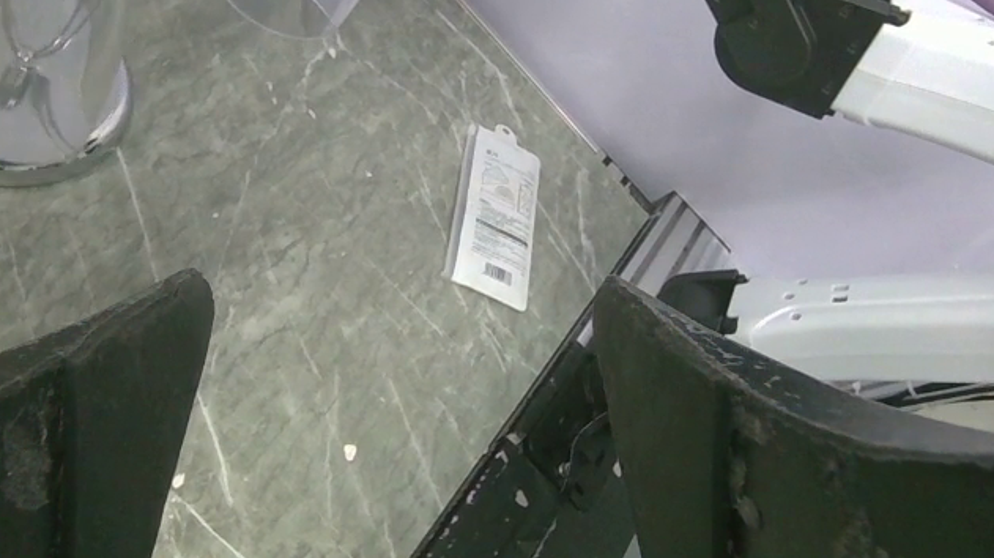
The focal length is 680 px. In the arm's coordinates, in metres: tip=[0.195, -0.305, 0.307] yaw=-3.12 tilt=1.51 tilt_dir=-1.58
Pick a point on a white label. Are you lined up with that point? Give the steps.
White label: at (487, 265)
Where the gripper would land if it went straight down: (138, 514)
Offset right in the image ≈ 0.223 m
Offset up in the image ≈ 0.215 m
Image right, in the arm's axes = (cos(yaw), sin(yaw)) = (cos(-3.12), sin(-3.12)) = (-1.000, -0.022)
Image up, in the arm's axes = (-sin(yaw), cos(yaw)) = (0.022, -1.000)
Move = offset right · image right + offset up · image up = 0.223 · (-1.000, -0.022) + 0.215 · (0.022, -1.000) = (-0.218, -0.220) m
New position = tip + move = (0.195, -0.305) + (-0.218, -0.220) = (-0.023, -0.525) m
Distance to move = √((-0.218)² + (-0.220)²) = 0.310 m
Lined up (within 0.02 m)? 0.310 ≥ 0.02, so no
